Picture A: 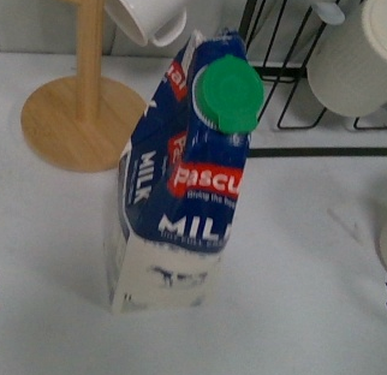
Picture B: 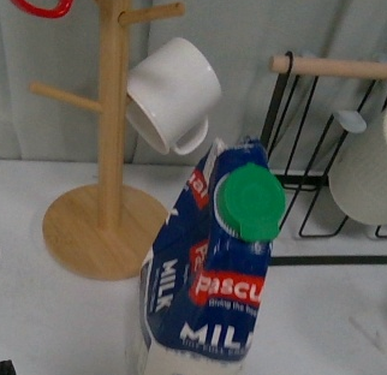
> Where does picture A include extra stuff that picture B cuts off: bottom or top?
Bottom
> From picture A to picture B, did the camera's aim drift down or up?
Up
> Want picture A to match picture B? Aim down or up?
Up
